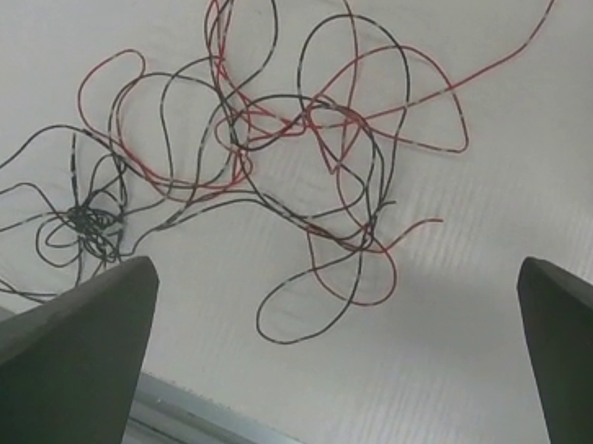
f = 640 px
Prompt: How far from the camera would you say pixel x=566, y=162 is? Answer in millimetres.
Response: 326 mm

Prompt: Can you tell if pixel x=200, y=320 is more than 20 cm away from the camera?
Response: Yes

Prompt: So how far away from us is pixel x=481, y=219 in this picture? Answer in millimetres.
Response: 338 mm

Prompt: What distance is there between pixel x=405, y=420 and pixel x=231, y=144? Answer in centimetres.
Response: 18.6 cm

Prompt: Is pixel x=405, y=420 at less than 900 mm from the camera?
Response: Yes

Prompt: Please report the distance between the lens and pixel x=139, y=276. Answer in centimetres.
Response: 14.3 cm

